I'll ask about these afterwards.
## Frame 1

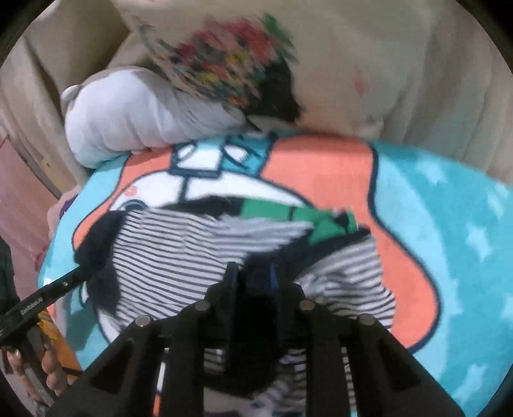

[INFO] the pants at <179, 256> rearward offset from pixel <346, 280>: 62 millimetres
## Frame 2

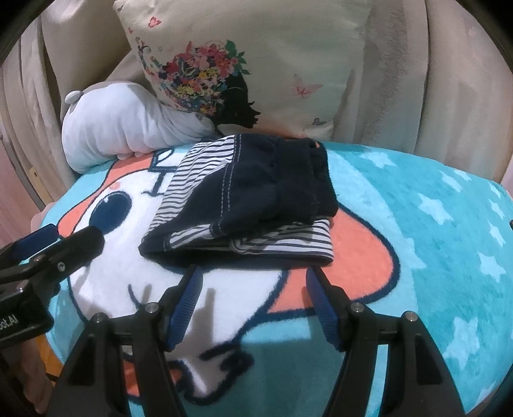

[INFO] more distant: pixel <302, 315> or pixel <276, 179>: Pixel <276, 179>
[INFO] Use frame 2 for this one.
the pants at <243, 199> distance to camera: 147 millimetres
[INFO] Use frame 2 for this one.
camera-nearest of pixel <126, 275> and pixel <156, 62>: Pixel <126, 275>
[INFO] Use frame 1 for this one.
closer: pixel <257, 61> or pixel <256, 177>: Pixel <257, 61>
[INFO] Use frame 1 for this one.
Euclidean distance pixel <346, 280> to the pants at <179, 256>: 143 millimetres
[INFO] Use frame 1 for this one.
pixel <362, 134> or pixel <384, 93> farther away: Pixel <362, 134>
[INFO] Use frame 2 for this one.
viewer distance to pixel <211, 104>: 249 millimetres
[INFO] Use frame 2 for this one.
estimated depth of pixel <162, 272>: 163 millimetres
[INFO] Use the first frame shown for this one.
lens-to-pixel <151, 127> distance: 250 millimetres
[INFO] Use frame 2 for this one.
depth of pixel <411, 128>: 237 millimetres
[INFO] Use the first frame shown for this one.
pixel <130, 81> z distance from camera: 201 millimetres
